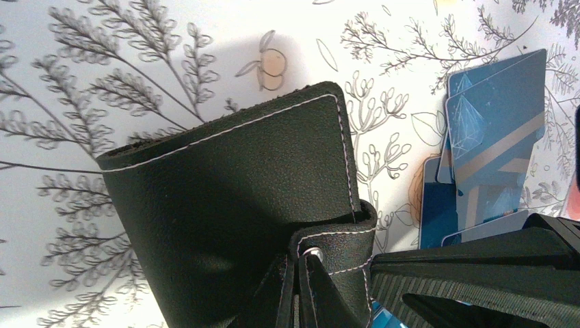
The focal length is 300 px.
**Question:** what's the real distance the point at (206, 192) to the point at (192, 34)
Reply in plain English.
**Answer:** The distance is about 4.7 cm.

**Question:** depth check: the point at (192, 34) vs the point at (531, 93), which is farther
Reply in plain English.
**Answer:** The more distant is the point at (531, 93).

**Question:** Give the depth of the point at (392, 245) relative to the camera. Reply in plain English.
**Answer:** Roughly 14.7 cm.

